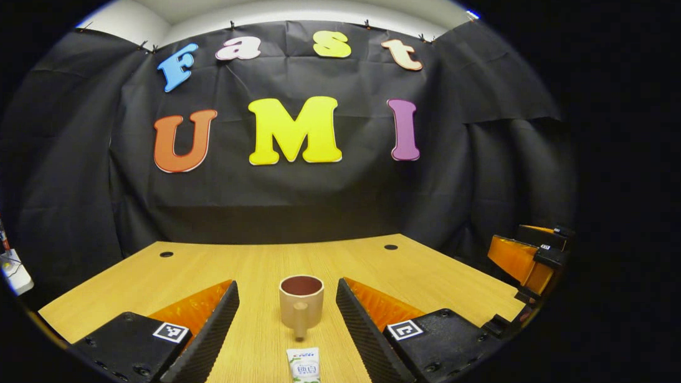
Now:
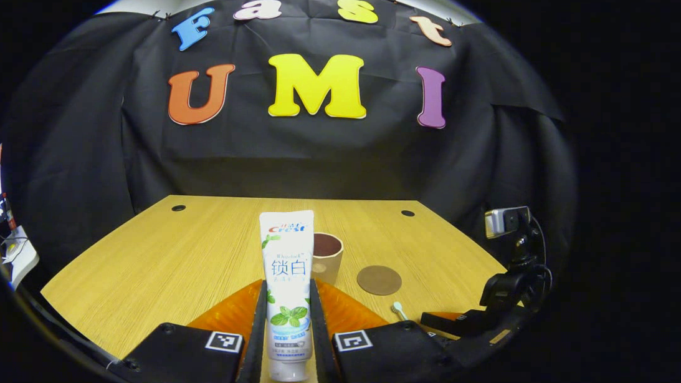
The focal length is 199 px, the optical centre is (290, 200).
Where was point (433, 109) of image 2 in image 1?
[407, 142]
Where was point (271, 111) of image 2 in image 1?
[252, 160]
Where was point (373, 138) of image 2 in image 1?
[350, 179]
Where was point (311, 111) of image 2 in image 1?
[290, 158]
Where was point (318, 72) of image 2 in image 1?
[294, 117]
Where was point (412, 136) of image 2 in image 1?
[388, 172]
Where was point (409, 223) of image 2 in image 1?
[393, 256]
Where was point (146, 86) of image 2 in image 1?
[133, 129]
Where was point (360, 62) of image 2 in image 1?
[334, 103]
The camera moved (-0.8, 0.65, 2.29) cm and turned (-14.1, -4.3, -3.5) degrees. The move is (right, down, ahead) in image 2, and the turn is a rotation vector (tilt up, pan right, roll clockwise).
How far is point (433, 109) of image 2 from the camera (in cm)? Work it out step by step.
In image 1: (407, 142)
Lens distortion: too large to triangulate
Depth ≈ 54.5 cm
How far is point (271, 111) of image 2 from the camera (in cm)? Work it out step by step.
In image 1: (252, 160)
Lens distortion: too large to triangulate
Depth ≈ 62.7 cm
